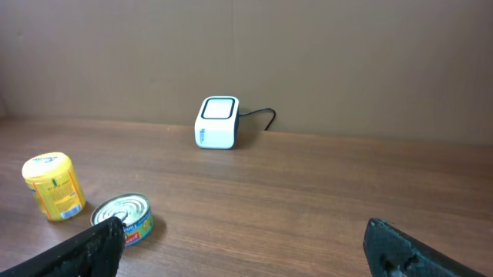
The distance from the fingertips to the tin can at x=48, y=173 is 0.36 m.
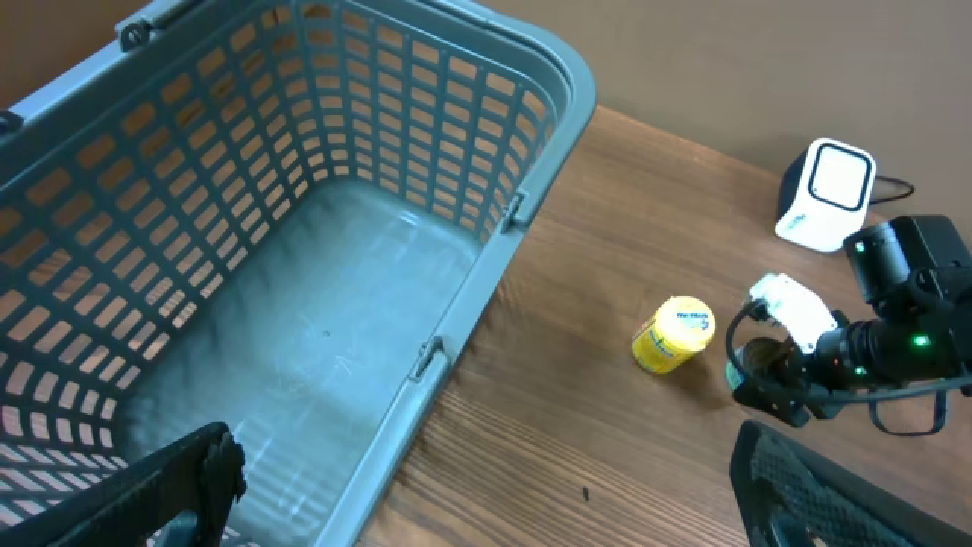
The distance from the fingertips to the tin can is 0.43 m.
